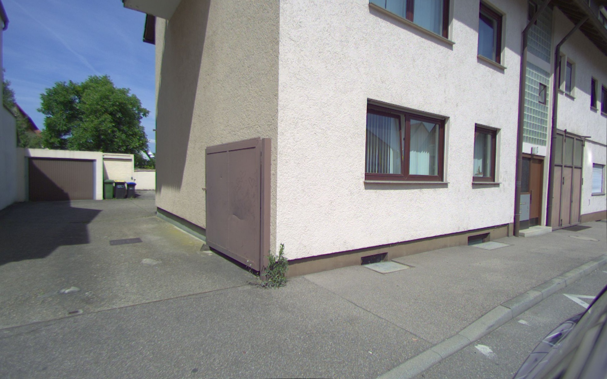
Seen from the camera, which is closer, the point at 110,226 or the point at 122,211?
the point at 110,226

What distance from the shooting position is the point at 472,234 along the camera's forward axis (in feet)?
23.9

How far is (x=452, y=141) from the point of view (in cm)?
656

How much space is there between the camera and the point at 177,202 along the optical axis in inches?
338

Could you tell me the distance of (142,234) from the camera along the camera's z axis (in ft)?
25.1

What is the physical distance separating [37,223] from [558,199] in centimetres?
1624

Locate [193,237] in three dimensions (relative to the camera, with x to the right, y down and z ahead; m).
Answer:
(-2.44, 1.14, 7.25)

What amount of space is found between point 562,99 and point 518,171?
151 inches

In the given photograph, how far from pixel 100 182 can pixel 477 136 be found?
59.8ft

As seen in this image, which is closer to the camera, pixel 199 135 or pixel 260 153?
pixel 260 153

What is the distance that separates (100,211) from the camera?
12.4 m

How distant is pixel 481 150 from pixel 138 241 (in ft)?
27.9

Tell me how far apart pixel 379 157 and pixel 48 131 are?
1516 inches

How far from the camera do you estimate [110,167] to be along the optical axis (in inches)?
729

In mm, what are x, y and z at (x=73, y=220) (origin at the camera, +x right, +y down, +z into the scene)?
(-7238, 1071, 10040)

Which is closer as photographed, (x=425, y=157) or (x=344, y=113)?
(x=344, y=113)

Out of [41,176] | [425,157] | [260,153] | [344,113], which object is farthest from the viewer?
[41,176]

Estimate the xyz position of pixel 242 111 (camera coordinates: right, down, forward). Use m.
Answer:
(-0.93, -1.17, 5.13)

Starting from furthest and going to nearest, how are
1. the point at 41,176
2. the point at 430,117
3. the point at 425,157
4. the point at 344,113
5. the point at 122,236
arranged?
the point at 41,176, the point at 122,236, the point at 425,157, the point at 430,117, the point at 344,113

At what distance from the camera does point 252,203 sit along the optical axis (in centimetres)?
459

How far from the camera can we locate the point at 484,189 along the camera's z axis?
24.2 ft

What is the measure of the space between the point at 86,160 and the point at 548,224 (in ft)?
68.2

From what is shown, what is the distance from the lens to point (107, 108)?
1259 inches
